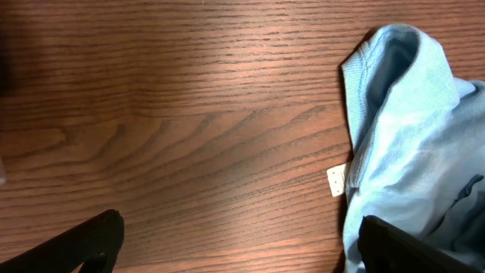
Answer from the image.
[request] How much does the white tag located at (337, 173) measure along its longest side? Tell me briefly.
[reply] Probably 1.0 inches.
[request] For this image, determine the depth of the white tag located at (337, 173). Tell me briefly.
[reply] Close to 8.1 inches.
